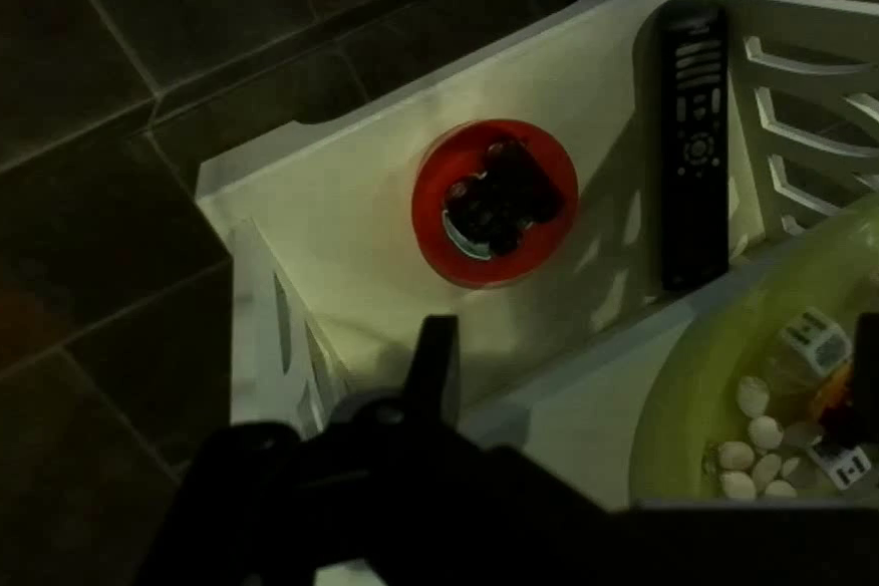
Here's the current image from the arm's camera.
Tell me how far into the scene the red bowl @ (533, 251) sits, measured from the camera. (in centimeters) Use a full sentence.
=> Looking through the camera, the red bowl @ (533, 251) is about 51.9 centimeters away.
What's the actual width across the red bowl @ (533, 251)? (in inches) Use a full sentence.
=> From the image, the width of the red bowl @ (533, 251) is estimated at 4.6 inches.
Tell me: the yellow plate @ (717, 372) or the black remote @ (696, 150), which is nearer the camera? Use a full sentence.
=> Weighing the yellow plate @ (717, 372) against the black remote @ (696, 150) for camera distance, the nearer is the yellow plate.
